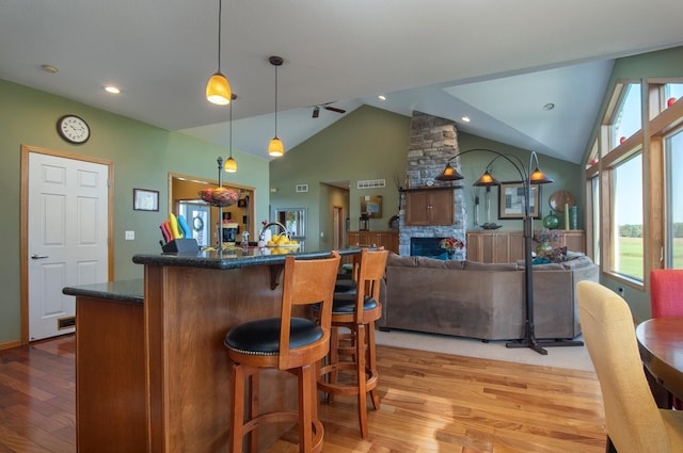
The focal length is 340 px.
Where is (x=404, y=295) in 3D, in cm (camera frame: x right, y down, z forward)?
(69, 76, 369)

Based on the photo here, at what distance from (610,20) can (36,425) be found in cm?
450

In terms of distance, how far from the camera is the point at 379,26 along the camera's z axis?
7.95 ft

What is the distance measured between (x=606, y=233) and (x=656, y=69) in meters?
2.64

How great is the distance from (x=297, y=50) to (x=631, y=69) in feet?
13.6

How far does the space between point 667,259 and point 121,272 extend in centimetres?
617

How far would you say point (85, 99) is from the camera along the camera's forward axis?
3.74 meters

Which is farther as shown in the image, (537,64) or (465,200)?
(465,200)

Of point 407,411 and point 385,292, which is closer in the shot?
point 407,411

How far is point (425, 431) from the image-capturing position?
75.0 inches

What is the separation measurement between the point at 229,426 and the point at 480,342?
9.00ft

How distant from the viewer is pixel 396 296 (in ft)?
12.2

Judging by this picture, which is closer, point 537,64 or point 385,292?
point 537,64

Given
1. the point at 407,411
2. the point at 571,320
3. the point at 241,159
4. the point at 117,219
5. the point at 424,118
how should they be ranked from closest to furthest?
the point at 407,411 < the point at 571,320 < the point at 117,219 < the point at 241,159 < the point at 424,118

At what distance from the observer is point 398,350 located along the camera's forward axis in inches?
126

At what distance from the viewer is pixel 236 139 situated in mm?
6070

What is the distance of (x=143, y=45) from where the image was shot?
265 centimetres

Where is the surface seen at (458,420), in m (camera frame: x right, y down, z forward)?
(0.70, 1.16, 2.01)

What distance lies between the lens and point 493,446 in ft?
5.79

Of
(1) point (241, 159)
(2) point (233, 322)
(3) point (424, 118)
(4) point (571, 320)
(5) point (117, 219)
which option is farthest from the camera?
(3) point (424, 118)

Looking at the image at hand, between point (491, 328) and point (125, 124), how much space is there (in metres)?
4.93

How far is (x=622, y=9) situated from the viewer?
2230 millimetres

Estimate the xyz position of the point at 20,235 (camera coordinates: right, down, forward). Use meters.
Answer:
(-3.19, 0.08, 3.36)
